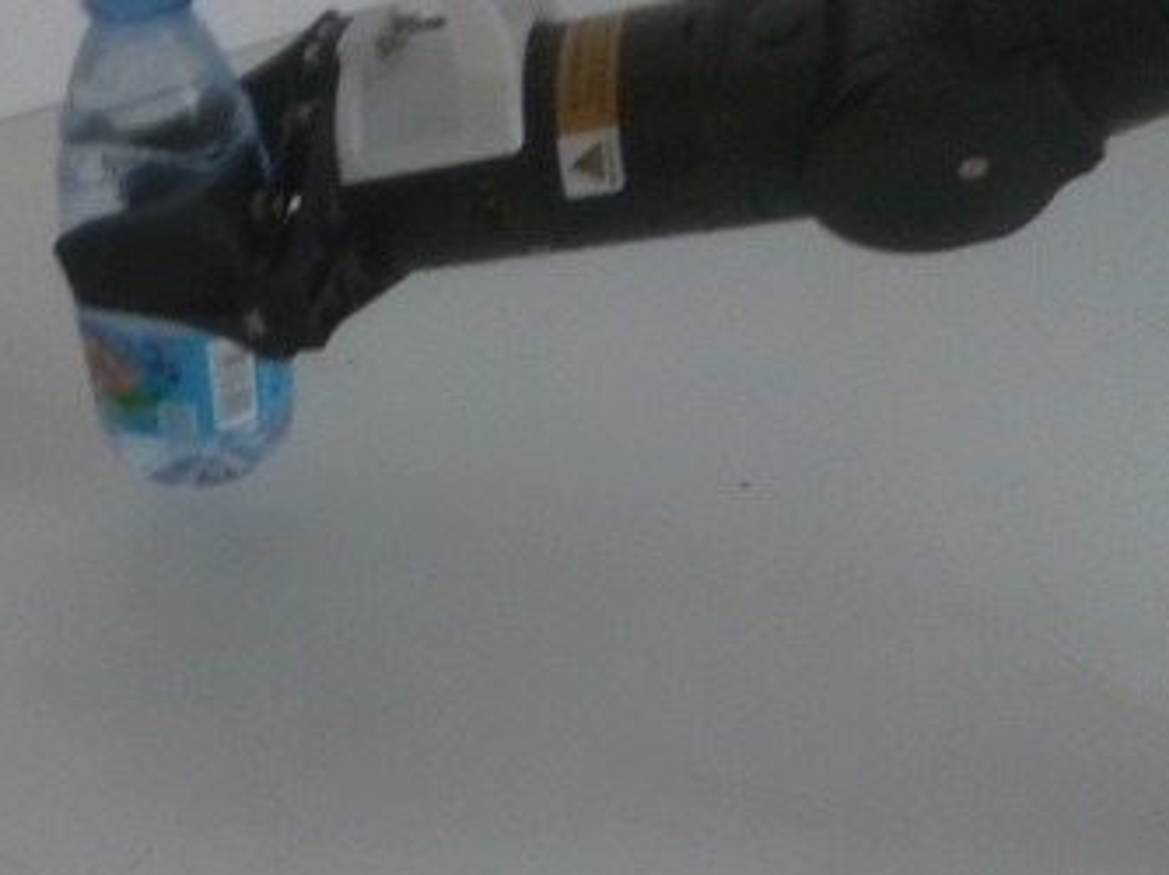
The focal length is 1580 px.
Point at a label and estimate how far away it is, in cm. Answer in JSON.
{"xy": [187, 386], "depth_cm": 46.3}
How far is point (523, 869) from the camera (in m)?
0.464
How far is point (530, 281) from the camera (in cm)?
64.0
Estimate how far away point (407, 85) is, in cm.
39.7
